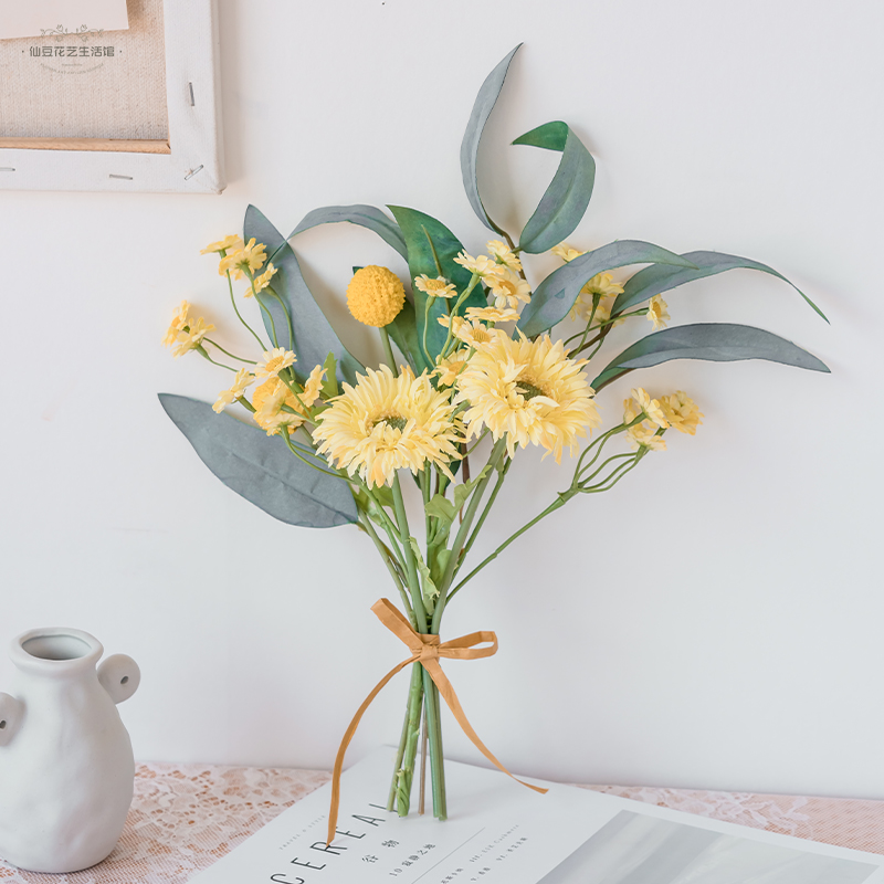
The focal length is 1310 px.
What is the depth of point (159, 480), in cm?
84.4
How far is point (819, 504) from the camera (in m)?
0.814
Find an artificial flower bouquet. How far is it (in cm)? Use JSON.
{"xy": [448, 396], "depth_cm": 72.6}
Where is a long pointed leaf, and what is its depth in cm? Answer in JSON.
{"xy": [708, 349], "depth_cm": 76.0}
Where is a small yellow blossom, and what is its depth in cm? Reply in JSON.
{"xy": [375, 296], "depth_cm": 76.3}
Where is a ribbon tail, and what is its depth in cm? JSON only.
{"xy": [347, 744], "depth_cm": 77.8}
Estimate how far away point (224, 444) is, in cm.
81.3
